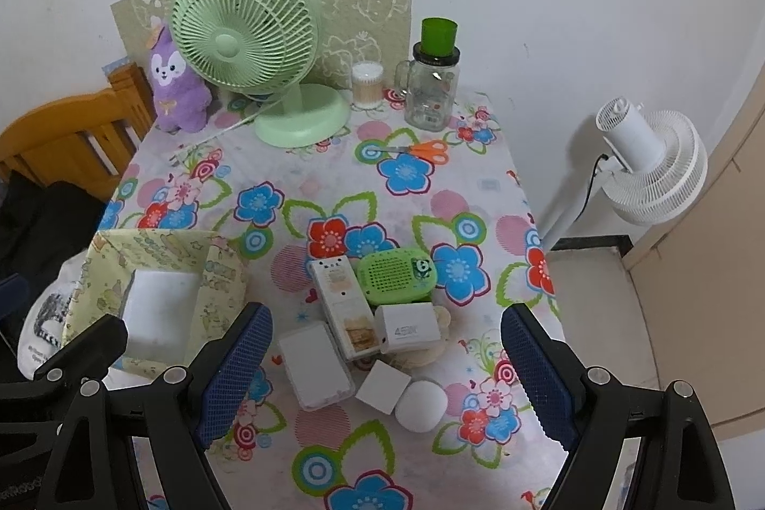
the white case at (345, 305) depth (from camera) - 34.0 centimetres
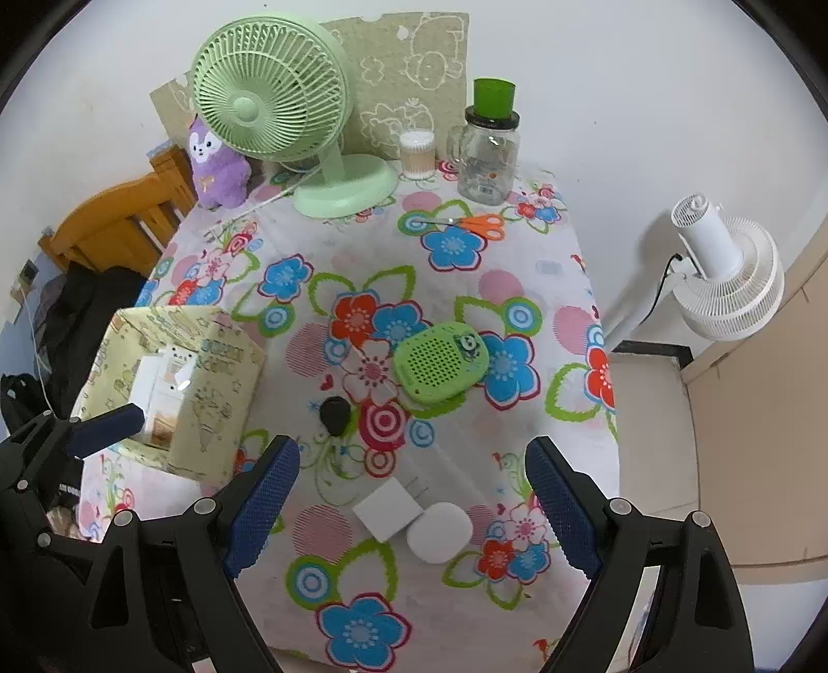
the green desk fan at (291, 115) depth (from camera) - 24.9 centimetres
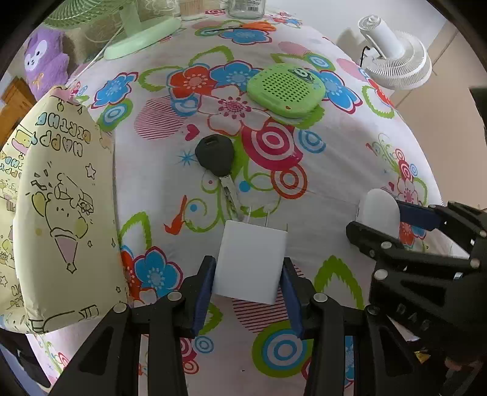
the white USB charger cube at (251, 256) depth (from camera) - 10.5 centimetres
